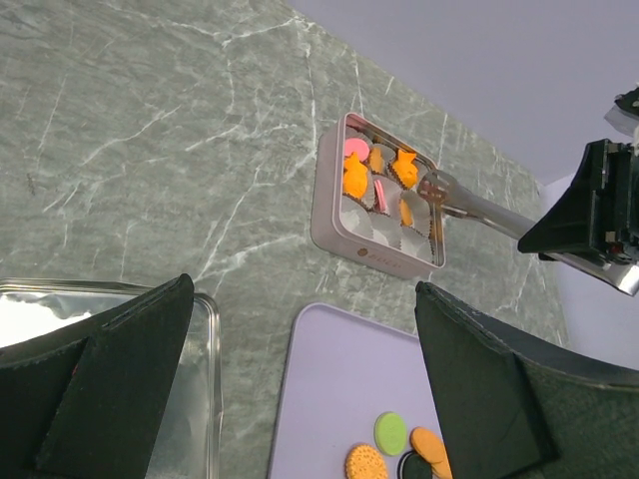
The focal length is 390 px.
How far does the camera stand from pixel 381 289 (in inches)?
20.38

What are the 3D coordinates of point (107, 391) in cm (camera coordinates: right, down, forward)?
(-4.9, 3.5, 9.1)

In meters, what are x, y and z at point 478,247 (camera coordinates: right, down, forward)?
(0.285, 0.011, 0.692)

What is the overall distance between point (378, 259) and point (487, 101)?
475 millimetres

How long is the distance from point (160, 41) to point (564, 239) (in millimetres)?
484

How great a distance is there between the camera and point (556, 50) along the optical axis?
0.651 m

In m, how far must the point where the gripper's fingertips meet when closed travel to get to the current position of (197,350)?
0.245

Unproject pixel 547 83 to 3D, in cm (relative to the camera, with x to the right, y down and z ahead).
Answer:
(42.4, -29.3, 71.4)

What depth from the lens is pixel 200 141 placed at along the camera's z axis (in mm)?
434

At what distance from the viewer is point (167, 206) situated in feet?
1.271

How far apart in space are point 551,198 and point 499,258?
0.372m

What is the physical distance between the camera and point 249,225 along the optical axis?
0.434 m

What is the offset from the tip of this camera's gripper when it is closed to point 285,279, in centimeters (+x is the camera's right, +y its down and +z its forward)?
(-3.1, 2.5, 28.8)

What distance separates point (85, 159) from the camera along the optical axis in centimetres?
35.7

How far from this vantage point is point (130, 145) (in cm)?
38.6

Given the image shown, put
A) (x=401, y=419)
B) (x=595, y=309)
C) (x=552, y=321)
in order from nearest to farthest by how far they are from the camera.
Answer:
(x=401, y=419), (x=552, y=321), (x=595, y=309)

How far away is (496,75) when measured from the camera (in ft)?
2.320

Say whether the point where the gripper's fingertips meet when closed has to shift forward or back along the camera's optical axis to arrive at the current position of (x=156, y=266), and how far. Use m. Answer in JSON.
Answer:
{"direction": "forward", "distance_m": 0.212}

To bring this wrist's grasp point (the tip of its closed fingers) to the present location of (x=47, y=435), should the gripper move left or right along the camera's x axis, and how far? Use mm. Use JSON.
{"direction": "left", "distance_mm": 44}

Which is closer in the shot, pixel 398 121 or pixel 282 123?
pixel 282 123

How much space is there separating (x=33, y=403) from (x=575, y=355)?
0.105 meters

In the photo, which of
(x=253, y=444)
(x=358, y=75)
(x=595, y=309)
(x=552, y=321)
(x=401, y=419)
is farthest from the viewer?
(x=595, y=309)

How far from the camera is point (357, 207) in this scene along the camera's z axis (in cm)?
50.8

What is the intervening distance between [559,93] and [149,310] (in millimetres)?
856

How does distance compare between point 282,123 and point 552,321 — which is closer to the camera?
point 282,123

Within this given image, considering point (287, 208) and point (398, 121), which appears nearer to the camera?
point (287, 208)

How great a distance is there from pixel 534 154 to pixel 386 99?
1.432ft
